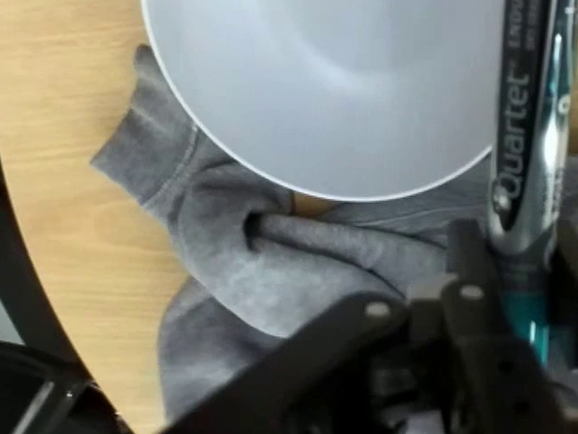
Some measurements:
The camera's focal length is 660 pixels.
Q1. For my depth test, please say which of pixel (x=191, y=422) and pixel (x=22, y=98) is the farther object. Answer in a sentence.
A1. The more distant is pixel (x=22, y=98).

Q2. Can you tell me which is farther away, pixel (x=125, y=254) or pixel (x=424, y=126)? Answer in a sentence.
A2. Pixel (x=125, y=254) is further.

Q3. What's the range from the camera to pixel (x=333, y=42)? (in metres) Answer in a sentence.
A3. The camera is 0.330 m from pixel (x=333, y=42).

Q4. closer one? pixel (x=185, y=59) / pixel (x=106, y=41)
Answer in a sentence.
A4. That would be pixel (x=185, y=59).

